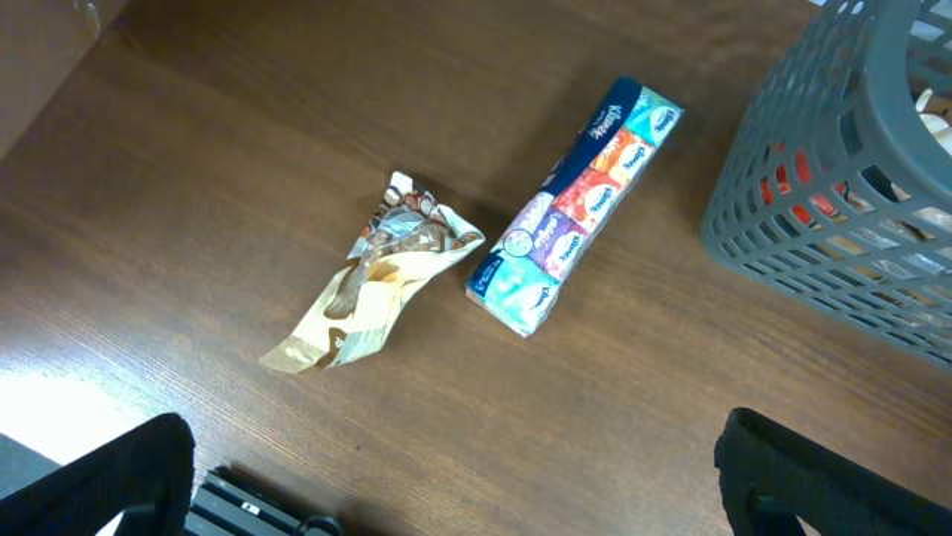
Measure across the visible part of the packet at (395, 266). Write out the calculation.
Physical span ~ 17.8 cm
Edge pixels: (323, 368), (440, 204)
Apparent span = sqrt((440 - 323)**2 + (368 - 204)**2) = 201 px
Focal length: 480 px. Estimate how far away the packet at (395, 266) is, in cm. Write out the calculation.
Distance = focal length * physical span / apparent span = 480 * 17.8 / 201 = 42.5 cm
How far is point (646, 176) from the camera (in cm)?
51.2
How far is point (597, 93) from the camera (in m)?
0.531
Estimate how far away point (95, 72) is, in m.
0.516
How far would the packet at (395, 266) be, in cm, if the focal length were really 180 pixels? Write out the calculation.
Distance = focal length * physical span / apparent span = 180 * 17.8 / 201 = 15.9 cm
